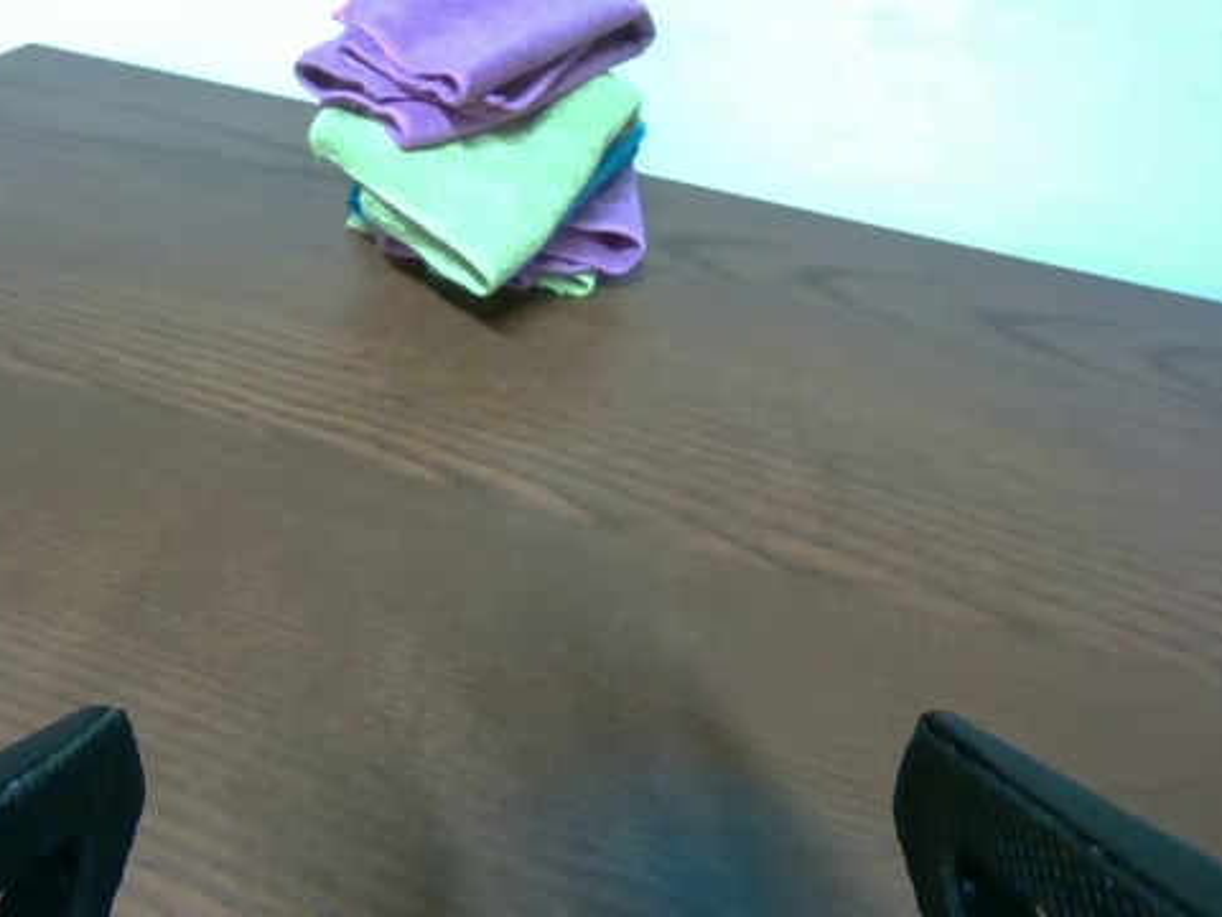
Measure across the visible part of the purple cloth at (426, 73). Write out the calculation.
Real size ~ 14.8 cm
Edge pixels: (296, 73), (599, 73)
Size in the image = 599 - 296 = 303 px
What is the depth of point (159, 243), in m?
0.45
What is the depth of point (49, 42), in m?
0.66
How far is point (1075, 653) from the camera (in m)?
0.31
